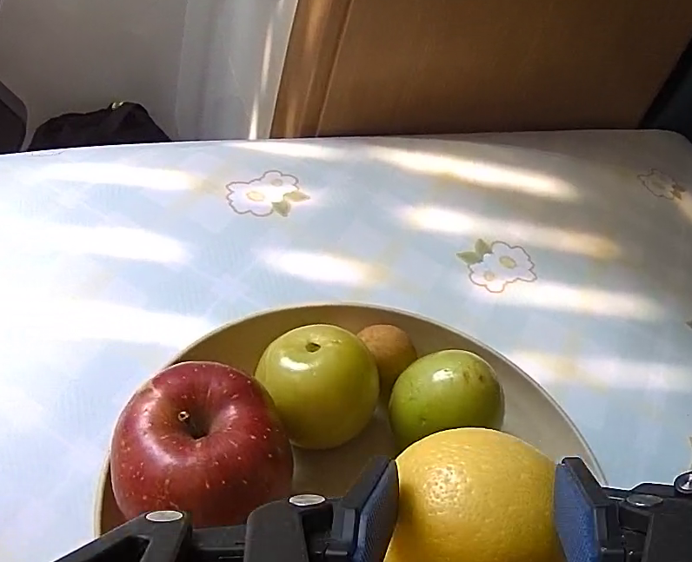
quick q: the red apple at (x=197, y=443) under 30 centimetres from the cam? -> yes
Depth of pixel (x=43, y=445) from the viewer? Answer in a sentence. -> The z-distance from the camera to pixel (x=43, y=445) is 23.5 centimetres.
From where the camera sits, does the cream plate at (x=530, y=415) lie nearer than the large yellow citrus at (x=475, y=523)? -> no
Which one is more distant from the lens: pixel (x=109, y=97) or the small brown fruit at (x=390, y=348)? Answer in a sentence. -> Between pixel (x=109, y=97) and the small brown fruit at (x=390, y=348), the greater distance from the camera belongs to pixel (x=109, y=97).
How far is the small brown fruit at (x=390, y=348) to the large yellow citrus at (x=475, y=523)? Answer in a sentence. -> A straight line from the small brown fruit at (x=390, y=348) to the large yellow citrus at (x=475, y=523) would be 12.6 centimetres long.
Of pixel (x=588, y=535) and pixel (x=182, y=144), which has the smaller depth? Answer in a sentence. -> Looking at pixel (x=588, y=535) and pixel (x=182, y=144), the camera sits closer to pixel (x=588, y=535).
